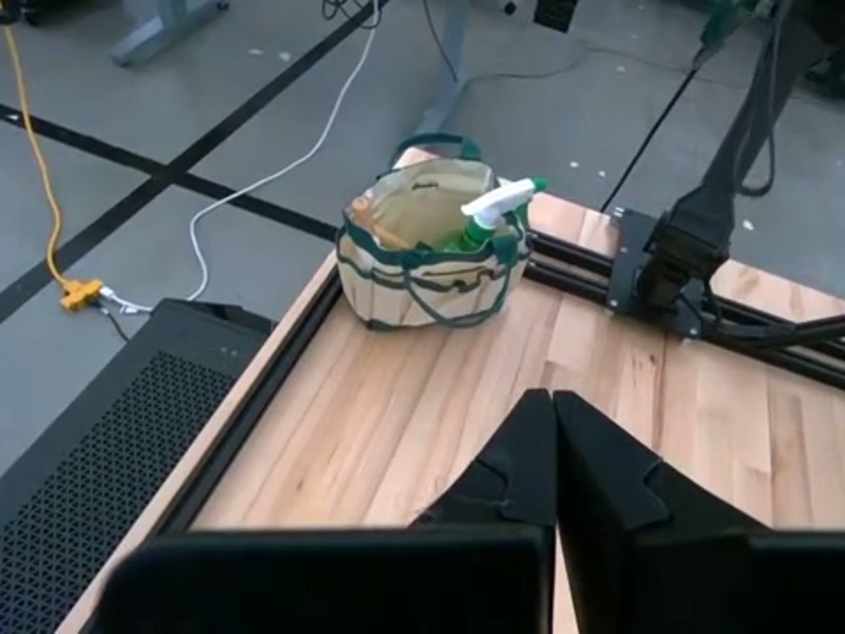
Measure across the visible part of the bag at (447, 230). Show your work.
Physical size ≈ 18.9 cm
Opposite edges: (338, 233), (526, 228)
Apparent size = √((526 - 338)² + (233 - 228)²) = 188 px
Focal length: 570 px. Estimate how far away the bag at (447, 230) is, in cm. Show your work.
Depth = focal length · physical size / apparent size = 570 · 18.9 / 188 = 57.3 cm
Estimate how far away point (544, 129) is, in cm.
258.1
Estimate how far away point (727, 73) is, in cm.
345.0
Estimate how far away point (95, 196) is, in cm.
177.4
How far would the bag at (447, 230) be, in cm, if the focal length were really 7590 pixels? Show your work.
Depth = focal length · physical size / apparent size = 7590 · 18.9 / 188 = 763.0 cm
